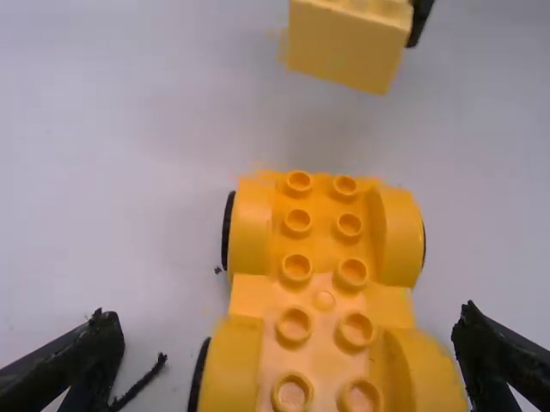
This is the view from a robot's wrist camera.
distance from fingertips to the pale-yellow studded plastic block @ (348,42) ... 81 millimeters
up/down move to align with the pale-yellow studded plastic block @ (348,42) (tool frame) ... up by 74 millimeters
